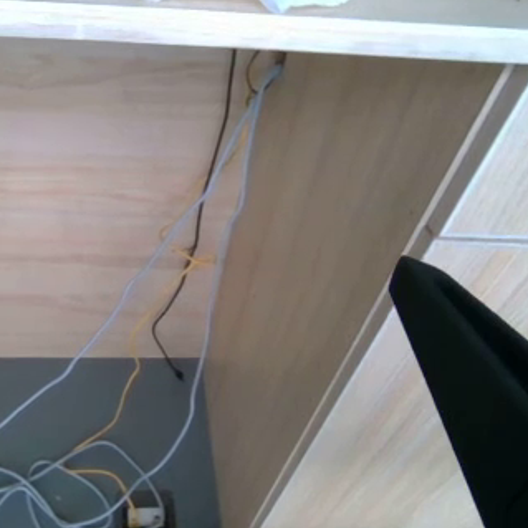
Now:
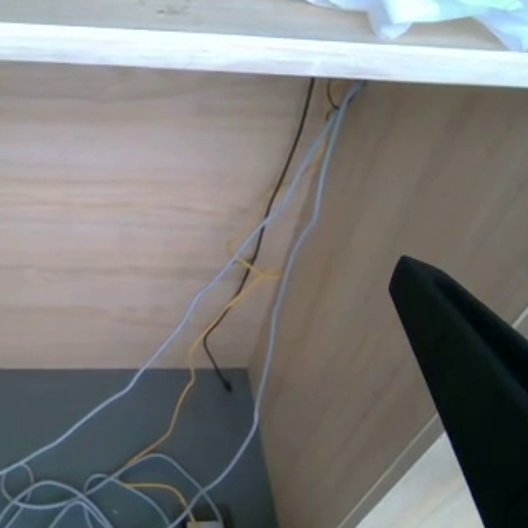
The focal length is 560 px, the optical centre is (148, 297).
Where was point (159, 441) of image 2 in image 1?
[106, 428]
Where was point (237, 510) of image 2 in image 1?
[178, 497]
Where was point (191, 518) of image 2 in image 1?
[130, 504]
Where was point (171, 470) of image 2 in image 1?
[116, 457]
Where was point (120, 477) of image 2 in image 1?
[64, 464]
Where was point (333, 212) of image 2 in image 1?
[258, 198]
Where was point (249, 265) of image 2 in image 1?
[186, 254]
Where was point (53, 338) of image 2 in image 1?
[4, 326]
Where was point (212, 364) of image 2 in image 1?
[162, 354]
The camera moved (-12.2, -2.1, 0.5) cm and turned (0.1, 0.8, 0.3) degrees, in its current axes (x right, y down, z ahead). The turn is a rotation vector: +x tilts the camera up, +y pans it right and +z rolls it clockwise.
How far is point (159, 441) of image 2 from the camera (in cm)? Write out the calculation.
Match in image 1: (106, 428)
Lens distortion: small
Without the rotation = (106, 428) rotated by (-0.1, -0.8, -0.3) degrees = (99, 429)
Shift in x = 99 - 159 = -60 px
Pixels from centre = 99 - 148 = -49 px
Depth = (focal length × move right - pixels from centre × move ahead) / shift = (560 × (-12.2) - (-49) × 0.5) / (-60) = (-6832 - (-24.5)) / (-60) = -6807.5 / (-60) = 113.5 cm
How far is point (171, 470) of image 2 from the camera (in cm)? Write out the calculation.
Match in image 1: (116, 457)
Lens distortion: small
Without the rotation = (116, 457) rotated by (-0.1, -0.8, -0.3) degrees = (109, 458)
Shift in x = 109 - 171 = -62 px
Pixels from centre = 109 - 148 = -39 px
Depth = (focal length × move right - pixels from centre × move ahead) / shift = (560 × (-12.2) - (-39) × 0.5) / (-62) = (-6832 - (-19.5)) / (-62) = -6812.5 / (-62) = 109.9 cm
